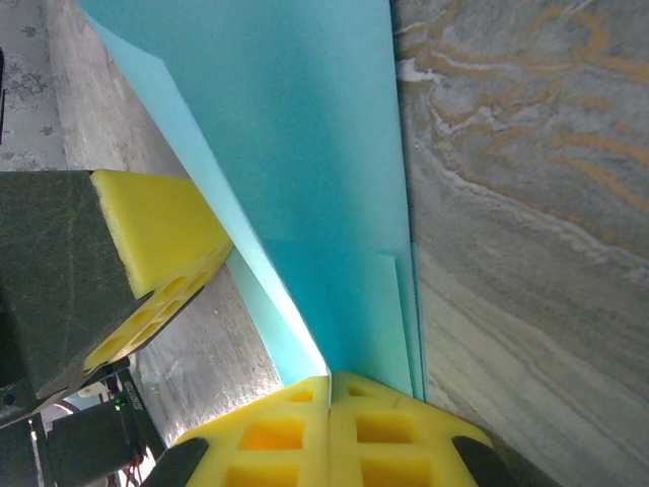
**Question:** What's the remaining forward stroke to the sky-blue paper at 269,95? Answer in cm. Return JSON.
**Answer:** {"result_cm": 1.9}

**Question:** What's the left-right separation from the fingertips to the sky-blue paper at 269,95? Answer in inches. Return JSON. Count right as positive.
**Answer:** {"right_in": -0.5}

